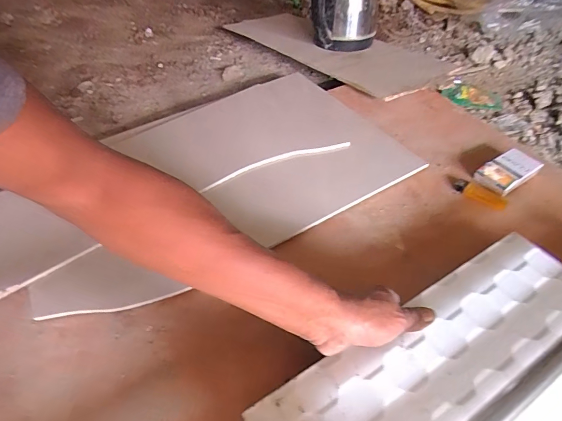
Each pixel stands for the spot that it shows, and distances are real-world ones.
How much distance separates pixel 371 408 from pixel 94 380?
0.971 ft

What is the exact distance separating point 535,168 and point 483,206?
11.3 cm

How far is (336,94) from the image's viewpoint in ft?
2.439

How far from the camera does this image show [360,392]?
1.117 feet

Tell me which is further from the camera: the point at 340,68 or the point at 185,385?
the point at 340,68

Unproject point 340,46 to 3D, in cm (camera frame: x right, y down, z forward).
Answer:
(13.9, -38.4, 83.2)

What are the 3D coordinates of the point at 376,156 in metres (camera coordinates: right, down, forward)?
(0.162, -0.092, 0.604)

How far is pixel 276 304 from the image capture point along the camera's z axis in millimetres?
330

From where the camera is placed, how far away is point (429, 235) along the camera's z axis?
498 millimetres

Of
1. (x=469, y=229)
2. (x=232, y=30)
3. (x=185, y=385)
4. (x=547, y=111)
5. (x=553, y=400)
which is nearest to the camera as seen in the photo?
(x=553, y=400)

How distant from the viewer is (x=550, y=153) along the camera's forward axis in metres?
0.636

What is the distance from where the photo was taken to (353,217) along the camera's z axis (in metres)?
0.532

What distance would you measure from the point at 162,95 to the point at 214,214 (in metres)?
0.582

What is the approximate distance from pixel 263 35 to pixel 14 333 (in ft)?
2.727

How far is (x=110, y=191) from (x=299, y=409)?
0.260 meters

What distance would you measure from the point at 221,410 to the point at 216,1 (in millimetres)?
1231

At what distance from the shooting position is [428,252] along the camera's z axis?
0.485 m

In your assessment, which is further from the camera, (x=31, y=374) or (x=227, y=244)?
(x=31, y=374)

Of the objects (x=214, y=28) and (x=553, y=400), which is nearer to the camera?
(x=553, y=400)

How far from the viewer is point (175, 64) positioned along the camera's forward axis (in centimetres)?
91.1

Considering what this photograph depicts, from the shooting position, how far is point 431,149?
0.611 meters

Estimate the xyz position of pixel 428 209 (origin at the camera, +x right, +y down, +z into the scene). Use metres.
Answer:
(0.219, -0.001, 0.527)

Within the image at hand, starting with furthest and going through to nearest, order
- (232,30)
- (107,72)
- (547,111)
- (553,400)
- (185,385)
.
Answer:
(232,30)
(107,72)
(547,111)
(185,385)
(553,400)
